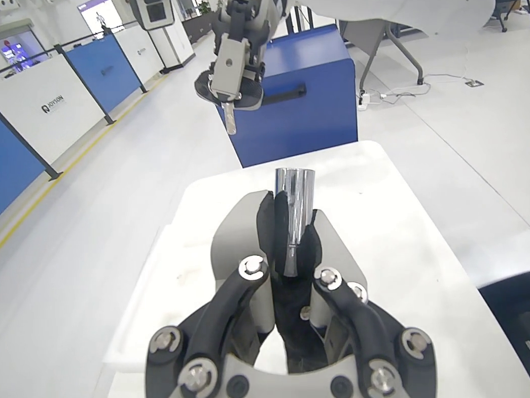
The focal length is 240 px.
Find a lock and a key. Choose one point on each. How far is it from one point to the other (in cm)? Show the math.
Lock: pixel (294, 198), depth ≈ 11.5 cm
Key: pixel (228, 113), depth ≈ 20.7 cm
Difference across the image ≈ 9.7 cm
Depth difference = 20.7 − 11.5 = 9.2 cm
Total distance = √(difference across the image² + depth difference²) = √(9.7² + 9.2²) = 13.4 cm
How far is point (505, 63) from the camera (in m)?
2.233
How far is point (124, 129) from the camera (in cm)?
335.6
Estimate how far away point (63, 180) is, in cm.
262.2
